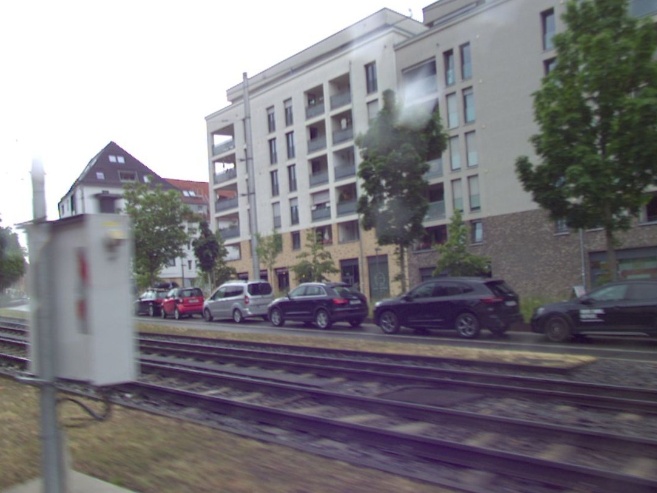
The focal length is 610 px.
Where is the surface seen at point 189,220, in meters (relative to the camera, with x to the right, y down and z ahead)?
(-9.43, -1.76, 40.37)

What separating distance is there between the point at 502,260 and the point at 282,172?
73.4 ft

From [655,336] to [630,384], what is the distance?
233 inches

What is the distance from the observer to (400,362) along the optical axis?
1135 cm

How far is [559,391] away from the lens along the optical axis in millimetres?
8666

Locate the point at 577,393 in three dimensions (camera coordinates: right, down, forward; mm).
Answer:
(3370, 1953, 8550)

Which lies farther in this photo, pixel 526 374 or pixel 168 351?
pixel 168 351

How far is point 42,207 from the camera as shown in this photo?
11.3 feet

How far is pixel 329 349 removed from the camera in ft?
42.7

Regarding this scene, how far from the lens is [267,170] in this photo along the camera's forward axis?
56.1m

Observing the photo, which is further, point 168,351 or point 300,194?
point 300,194

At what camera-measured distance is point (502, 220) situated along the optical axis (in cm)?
4012

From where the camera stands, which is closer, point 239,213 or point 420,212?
point 420,212

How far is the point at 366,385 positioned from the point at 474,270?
25.3m

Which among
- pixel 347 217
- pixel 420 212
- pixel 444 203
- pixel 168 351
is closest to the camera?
pixel 168 351

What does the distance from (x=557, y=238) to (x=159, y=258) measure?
24.9 meters

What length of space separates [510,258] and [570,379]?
31262mm

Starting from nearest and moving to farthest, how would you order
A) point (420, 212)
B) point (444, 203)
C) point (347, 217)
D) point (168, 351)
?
point (168, 351)
point (420, 212)
point (444, 203)
point (347, 217)

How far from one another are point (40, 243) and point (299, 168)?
50138 millimetres

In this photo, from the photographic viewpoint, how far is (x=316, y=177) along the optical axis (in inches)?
2297

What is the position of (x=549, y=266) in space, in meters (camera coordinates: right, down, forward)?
(13.12, 1.21, 37.91)

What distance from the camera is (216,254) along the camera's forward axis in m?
35.2

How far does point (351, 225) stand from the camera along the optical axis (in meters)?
48.8
